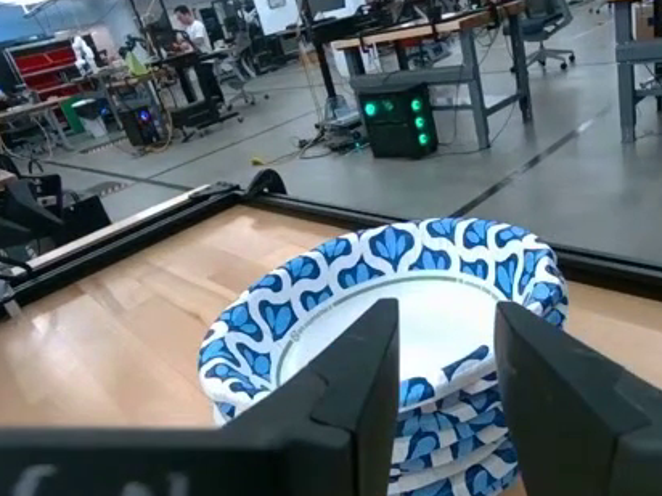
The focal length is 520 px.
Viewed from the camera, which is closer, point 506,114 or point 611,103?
point 611,103

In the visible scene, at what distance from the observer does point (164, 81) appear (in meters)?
5.079

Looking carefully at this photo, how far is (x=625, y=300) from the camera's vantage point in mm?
351

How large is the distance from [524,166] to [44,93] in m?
4.227

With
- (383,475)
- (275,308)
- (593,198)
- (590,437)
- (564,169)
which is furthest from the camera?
(564,169)

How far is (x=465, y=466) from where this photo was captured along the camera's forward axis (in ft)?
0.686

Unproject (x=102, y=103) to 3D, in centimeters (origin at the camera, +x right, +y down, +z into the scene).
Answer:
(-213.7, -136.9, 517.8)

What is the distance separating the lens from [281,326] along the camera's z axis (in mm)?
321

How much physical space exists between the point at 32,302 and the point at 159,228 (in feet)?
0.571

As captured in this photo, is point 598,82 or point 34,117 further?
point 34,117

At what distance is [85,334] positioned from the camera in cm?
55.7

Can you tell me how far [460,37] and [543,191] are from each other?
4.007ft

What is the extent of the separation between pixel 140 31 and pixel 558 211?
14.128 feet

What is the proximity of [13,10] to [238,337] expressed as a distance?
18.155ft

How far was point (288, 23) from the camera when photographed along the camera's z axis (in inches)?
186.33

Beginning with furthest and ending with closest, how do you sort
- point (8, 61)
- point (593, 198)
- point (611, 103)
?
point (8, 61) → point (611, 103) → point (593, 198)

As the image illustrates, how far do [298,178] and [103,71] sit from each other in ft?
7.838

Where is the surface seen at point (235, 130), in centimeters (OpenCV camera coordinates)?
(-89.7, -112.6, 511.6)

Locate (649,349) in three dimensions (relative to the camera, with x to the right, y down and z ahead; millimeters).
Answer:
(201, 64, 305)

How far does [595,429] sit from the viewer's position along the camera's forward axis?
0.189 ft

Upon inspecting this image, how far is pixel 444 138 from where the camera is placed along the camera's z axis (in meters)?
3.639

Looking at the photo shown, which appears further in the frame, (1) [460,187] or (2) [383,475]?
(1) [460,187]

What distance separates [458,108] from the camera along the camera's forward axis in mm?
3388
